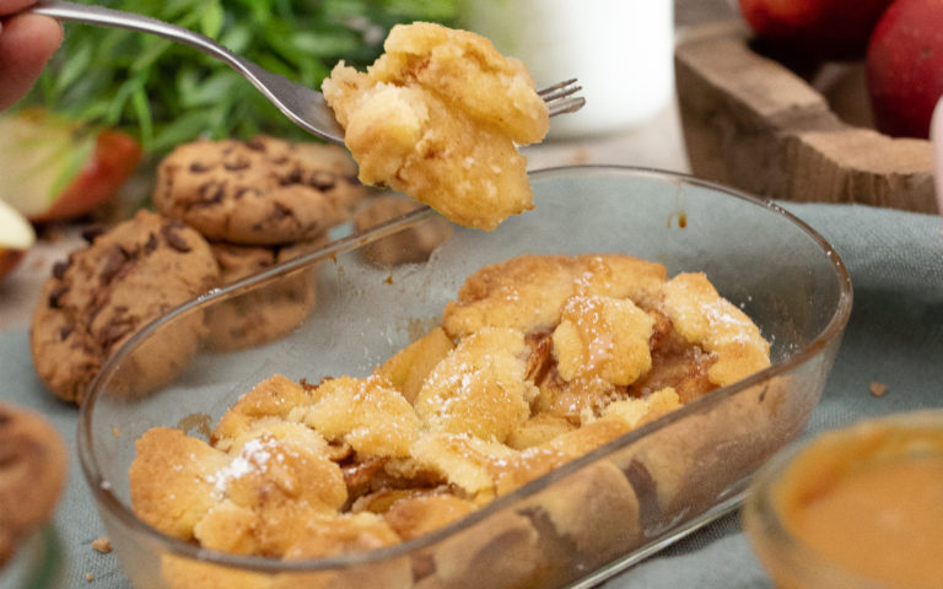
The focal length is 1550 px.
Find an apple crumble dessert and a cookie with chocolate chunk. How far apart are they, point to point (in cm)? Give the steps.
Apple crumble dessert: pixel (454, 416), depth ≈ 38.0 cm
Cookie with chocolate chunk: pixel (257, 188), depth ≈ 50.4 cm
Gap in the image plane ≈ 9.2 cm
Depth gap = 50.4 - 38.0 = 12.4 cm
Straight-line distance = √(gap in the image plane² + depth gap²) = √(9.2² + 12.4²) = 15.4 cm
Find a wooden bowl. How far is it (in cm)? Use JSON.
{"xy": [791, 128], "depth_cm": 49.4}
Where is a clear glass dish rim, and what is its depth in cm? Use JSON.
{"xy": [501, 502], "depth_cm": 33.1}
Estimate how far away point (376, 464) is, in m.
0.37
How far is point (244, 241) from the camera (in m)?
0.50
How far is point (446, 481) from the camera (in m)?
0.36
